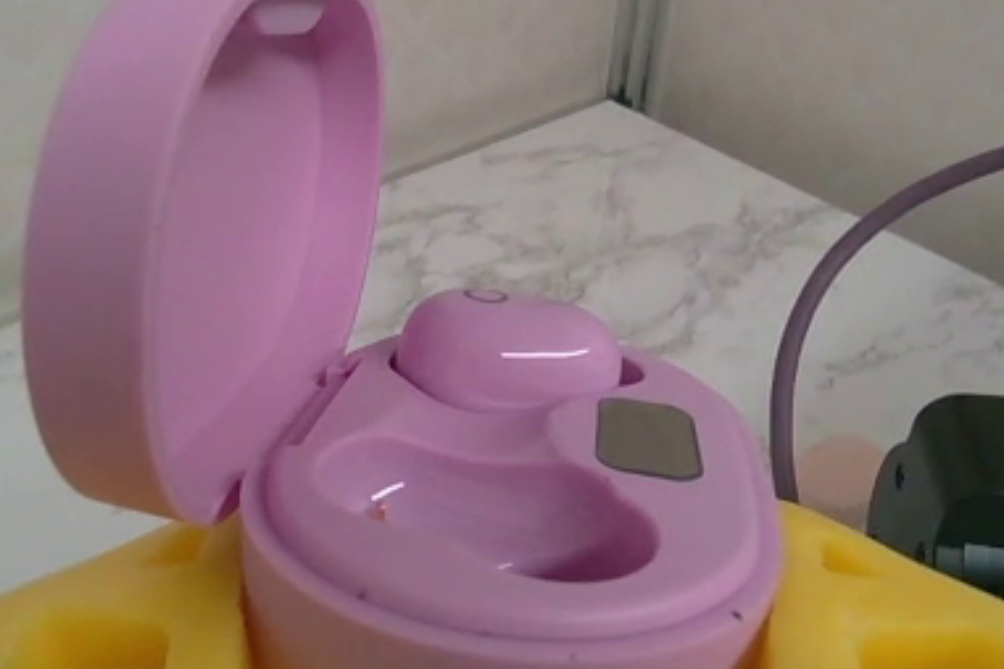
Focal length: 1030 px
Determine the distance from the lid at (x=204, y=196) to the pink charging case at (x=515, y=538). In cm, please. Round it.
4cm
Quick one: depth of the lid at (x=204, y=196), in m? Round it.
0.09m
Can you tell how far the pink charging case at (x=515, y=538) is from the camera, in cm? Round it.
8cm
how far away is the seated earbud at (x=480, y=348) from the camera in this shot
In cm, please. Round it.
9cm
